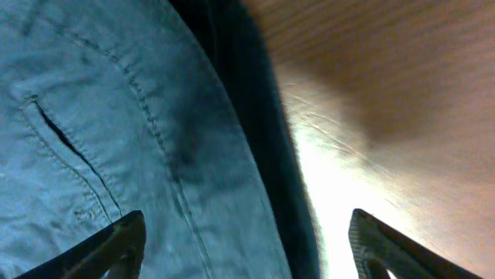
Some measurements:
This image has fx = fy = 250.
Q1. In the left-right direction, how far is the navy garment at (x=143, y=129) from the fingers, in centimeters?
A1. left by 5.6

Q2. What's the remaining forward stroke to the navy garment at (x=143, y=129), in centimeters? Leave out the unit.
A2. 5.6

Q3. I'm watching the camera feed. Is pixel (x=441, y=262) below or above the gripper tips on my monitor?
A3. below

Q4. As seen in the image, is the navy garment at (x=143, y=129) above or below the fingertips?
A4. above

